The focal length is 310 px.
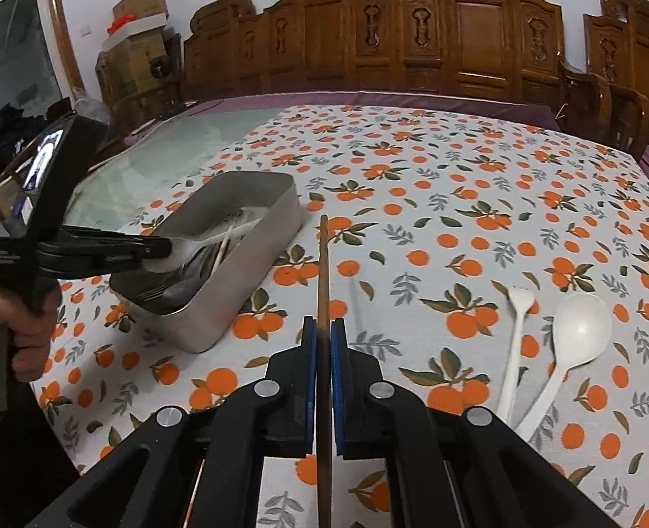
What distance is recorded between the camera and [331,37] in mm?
1146

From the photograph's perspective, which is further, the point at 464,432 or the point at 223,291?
the point at 223,291

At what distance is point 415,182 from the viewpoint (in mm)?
383

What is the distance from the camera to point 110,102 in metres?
1.47

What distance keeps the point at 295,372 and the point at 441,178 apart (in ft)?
1.21

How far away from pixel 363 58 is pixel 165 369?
1.36 meters

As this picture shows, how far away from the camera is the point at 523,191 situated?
0.34 meters

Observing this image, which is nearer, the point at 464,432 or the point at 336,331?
the point at 464,432

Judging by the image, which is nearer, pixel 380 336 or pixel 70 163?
pixel 70 163

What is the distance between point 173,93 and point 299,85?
94.8cm

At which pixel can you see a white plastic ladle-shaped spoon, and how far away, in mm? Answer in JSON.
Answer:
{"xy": [579, 330], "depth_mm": 195}

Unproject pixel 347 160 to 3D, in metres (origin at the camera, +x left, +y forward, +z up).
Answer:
(-0.034, 0.456, 0.157)

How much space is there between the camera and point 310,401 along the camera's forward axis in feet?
0.26

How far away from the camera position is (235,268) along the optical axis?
0.839 feet

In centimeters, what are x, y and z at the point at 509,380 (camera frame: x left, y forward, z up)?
(-13.2, 18.4, -8.4)

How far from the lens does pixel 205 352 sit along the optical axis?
244 millimetres

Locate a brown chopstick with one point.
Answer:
(323, 264)

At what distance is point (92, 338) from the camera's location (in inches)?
10.47

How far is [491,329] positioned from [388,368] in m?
0.09

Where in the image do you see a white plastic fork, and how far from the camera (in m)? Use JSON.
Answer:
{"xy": [518, 330], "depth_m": 0.209}
